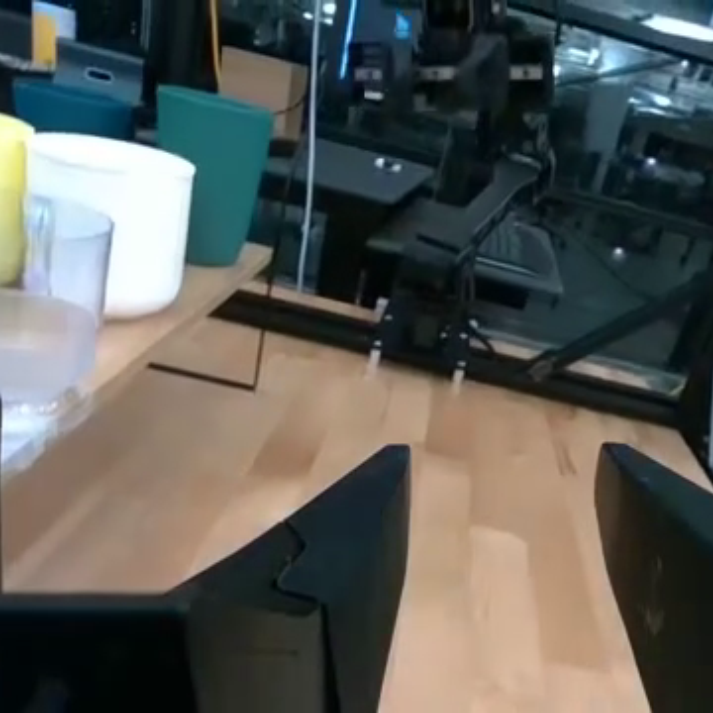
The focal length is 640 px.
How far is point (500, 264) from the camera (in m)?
1.243
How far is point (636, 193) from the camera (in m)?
3.589
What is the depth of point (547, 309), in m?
1.222
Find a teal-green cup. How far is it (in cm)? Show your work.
Position in the image: (212, 129)
Opposite edges: (190, 261), (218, 95)
Apparent size = sqrt((218 - 190)^2 + (261 - 95)^2) = 168 px
Actual size: about 12.8 cm
Distance = focal length * actual size / apparent size = 640 * 12.8 / 168 = 48.8 cm
